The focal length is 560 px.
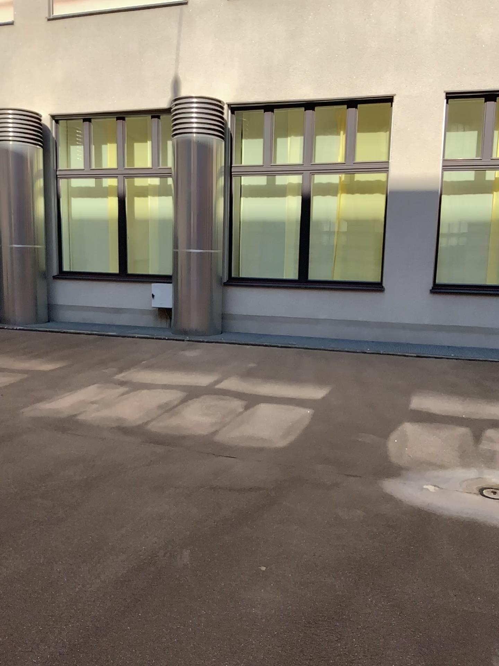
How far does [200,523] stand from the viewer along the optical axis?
299 cm

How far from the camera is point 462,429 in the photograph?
456 centimetres

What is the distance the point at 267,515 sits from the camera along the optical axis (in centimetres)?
312

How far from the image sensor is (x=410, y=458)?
405 centimetres

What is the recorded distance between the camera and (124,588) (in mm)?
2387

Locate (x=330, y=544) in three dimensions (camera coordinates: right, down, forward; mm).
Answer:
(405, 1081, 2834)

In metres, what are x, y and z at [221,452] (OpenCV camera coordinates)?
(-0.22, 0.88, 4.04)

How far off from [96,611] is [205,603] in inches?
17.2

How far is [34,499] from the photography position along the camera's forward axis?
3.19 metres

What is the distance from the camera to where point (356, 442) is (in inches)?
171

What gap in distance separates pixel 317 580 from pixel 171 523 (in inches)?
34.3

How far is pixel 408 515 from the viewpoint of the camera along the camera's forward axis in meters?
3.21

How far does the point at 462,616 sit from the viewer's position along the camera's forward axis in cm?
228

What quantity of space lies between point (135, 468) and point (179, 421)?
3.32ft

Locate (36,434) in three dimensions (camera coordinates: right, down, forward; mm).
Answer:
(-1639, 791, 4262)

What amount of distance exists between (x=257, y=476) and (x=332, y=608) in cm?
141
